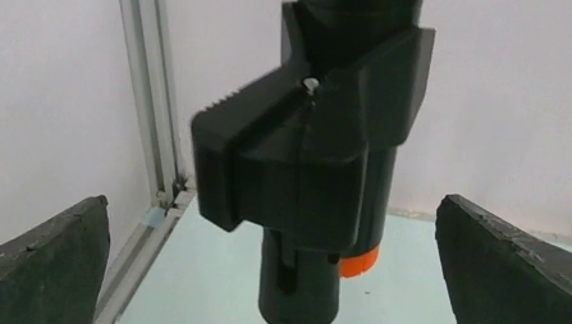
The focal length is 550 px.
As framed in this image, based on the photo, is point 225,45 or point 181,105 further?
point 181,105

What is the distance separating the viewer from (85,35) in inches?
17.42

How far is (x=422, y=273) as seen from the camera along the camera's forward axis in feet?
1.640

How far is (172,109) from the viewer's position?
1.879 ft

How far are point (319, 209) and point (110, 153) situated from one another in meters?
0.435

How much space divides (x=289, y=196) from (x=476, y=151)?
1.468 ft

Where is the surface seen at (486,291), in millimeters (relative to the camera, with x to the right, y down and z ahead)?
(42, 27, 116)

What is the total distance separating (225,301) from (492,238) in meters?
0.383

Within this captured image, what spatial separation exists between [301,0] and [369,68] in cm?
2.8

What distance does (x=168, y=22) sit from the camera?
52.0 cm

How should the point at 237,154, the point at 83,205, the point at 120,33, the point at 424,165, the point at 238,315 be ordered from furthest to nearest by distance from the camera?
the point at 424,165 → the point at 120,33 → the point at 238,315 → the point at 83,205 → the point at 237,154

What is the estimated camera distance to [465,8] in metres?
0.449

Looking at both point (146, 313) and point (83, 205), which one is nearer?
point (83, 205)

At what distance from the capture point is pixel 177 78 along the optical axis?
1.822ft

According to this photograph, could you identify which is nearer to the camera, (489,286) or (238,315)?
(489,286)

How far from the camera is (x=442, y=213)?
0.480 feet

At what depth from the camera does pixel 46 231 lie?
0.116 m

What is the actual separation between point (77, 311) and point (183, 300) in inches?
14.19

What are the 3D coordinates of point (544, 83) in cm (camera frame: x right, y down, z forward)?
(22.1, -6.7, 46.9)

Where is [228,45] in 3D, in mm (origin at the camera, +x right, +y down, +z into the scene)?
(-55, -111, 520)

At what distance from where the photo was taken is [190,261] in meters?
0.507

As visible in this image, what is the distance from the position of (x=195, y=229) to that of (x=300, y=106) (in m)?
0.433

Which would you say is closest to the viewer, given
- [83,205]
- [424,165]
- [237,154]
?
[237,154]
